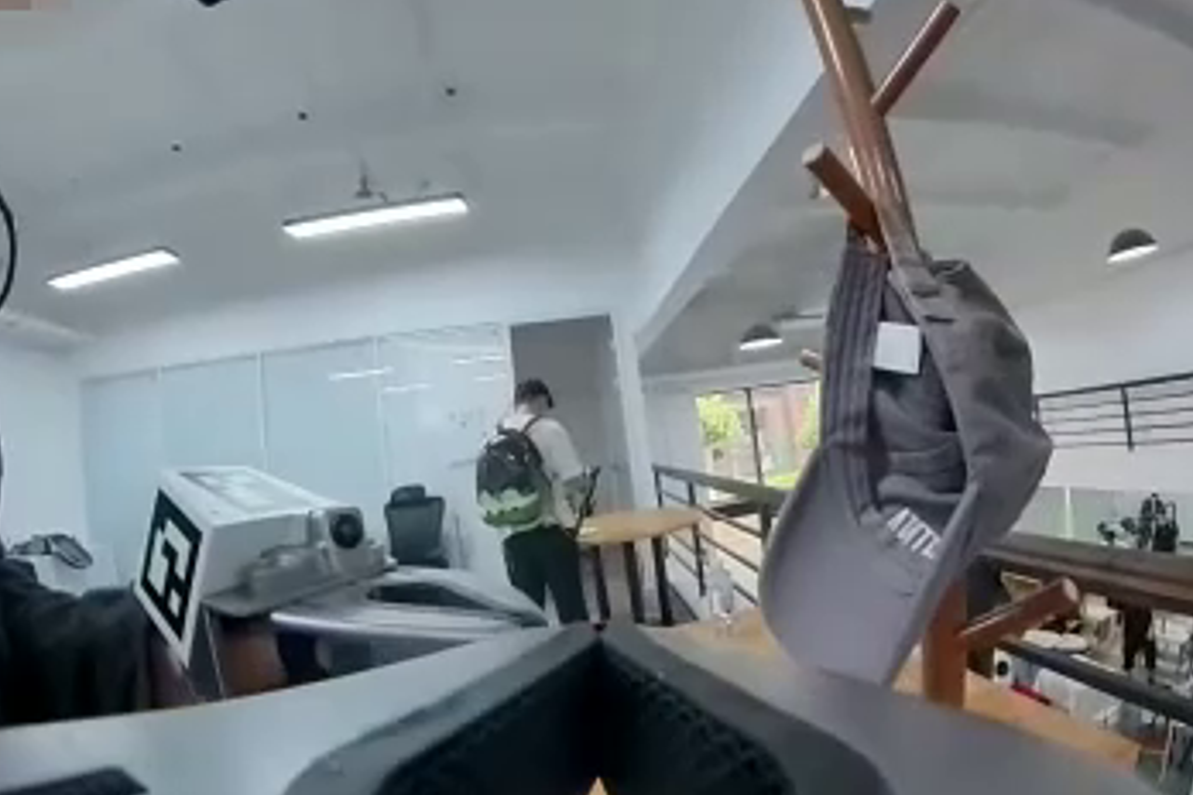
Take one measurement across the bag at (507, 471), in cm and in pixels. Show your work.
True size ≈ 52.2 cm
Edges: (497, 432), (523, 528)
Apparent size = √((523 − 497)² + (528 − 432)²) = 99 px
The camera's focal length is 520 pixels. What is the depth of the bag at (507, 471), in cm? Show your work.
Distance = focal length × true size ÷ apparent size = 520 × 52.2 ÷ 99 = 274.2 cm
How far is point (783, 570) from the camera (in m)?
0.344
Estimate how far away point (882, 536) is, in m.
0.302
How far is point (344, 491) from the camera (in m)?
3.765
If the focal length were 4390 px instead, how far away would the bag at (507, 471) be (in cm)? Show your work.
Distance = focal length × true size ÷ apparent size = 4390 × 52.2 ÷ 99 = 2314.7 cm
